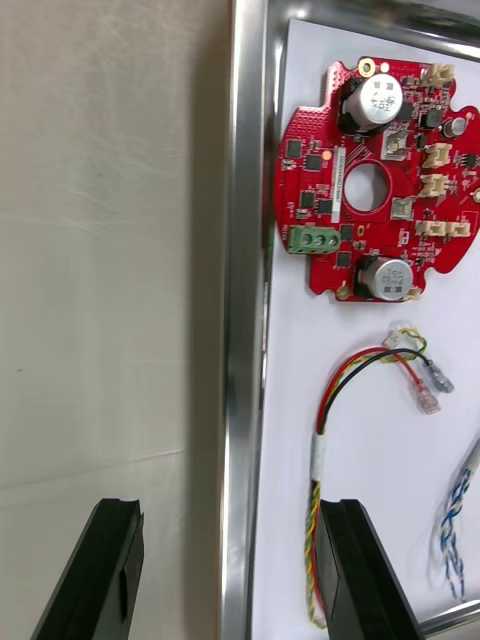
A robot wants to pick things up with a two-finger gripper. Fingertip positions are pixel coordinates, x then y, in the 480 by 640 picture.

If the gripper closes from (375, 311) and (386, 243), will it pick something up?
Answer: Yes

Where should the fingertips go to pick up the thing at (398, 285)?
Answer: [[371, 323], [391, 231]]

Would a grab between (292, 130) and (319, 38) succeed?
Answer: No

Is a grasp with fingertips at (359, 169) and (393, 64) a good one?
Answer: Yes

